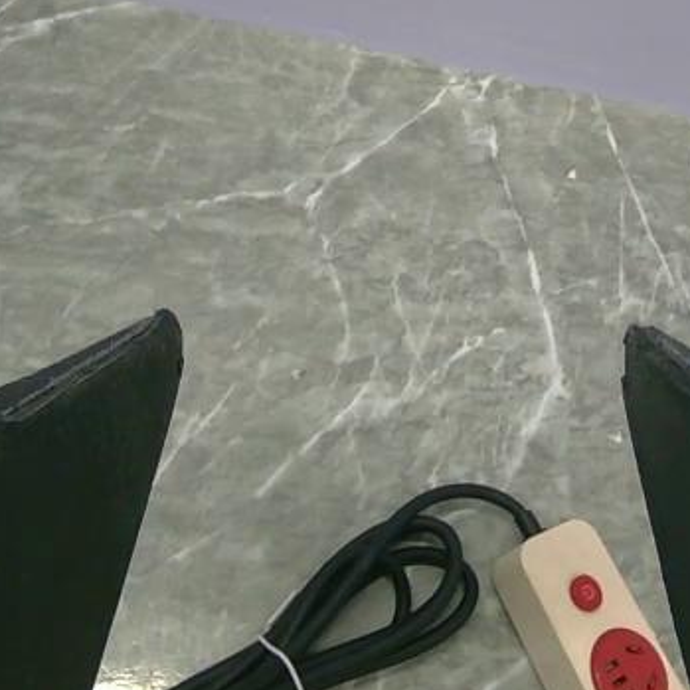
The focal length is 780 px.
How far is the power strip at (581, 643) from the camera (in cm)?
34.1
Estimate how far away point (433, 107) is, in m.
0.554
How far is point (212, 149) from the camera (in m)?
0.477
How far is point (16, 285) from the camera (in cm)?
39.0
